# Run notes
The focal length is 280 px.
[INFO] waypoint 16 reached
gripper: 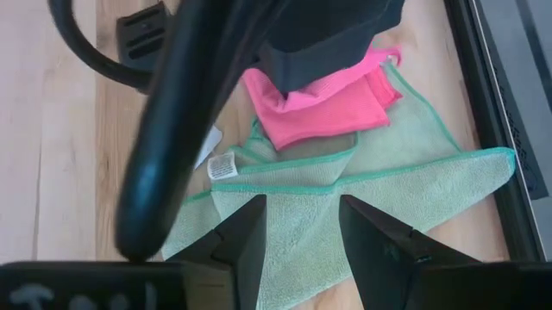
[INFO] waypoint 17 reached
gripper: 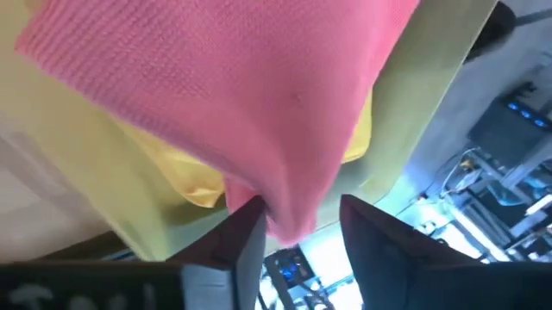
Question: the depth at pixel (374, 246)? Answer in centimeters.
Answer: 7.6 cm

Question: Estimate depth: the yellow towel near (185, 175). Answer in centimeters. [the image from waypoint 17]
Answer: 18.9 cm

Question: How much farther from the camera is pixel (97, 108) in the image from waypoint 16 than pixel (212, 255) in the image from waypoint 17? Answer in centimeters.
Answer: 19.8 cm

